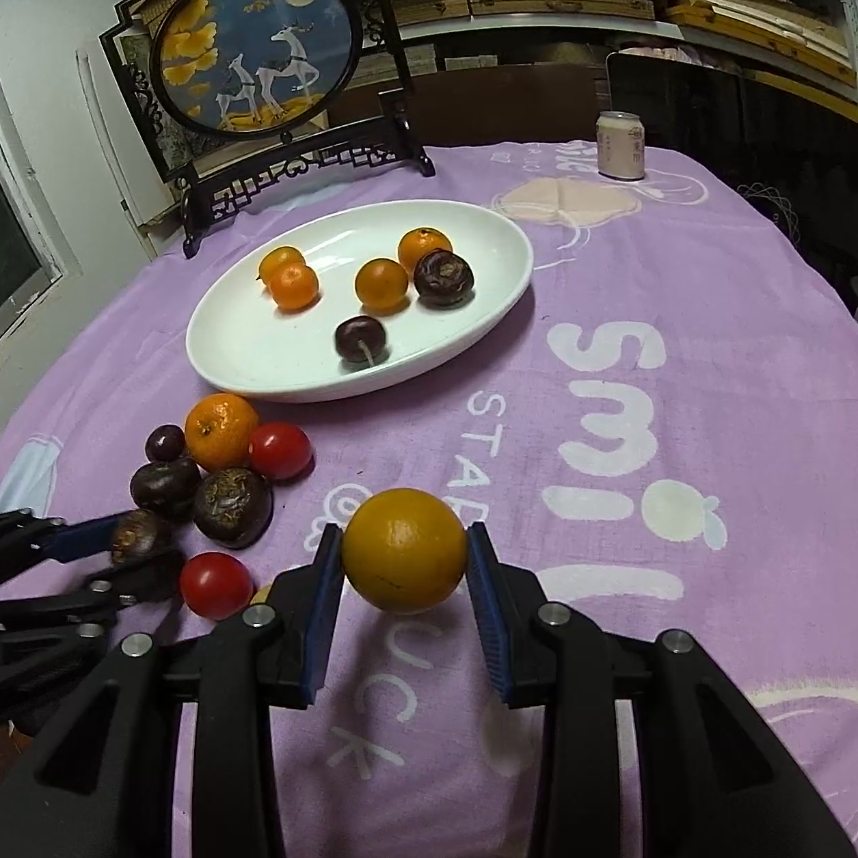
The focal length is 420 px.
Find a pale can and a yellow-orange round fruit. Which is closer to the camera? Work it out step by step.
Pale can: at (620, 132), depth ~ 37.5 cm
Yellow-orange round fruit: at (404, 543), depth ~ 10.5 cm
Depths: 10.5 < 37.5
Answer: yellow-orange round fruit
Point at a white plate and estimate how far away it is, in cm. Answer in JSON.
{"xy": [248, 348], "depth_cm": 29.3}
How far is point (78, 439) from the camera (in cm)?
27.2
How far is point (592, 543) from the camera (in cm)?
15.7
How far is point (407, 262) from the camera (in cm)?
28.9
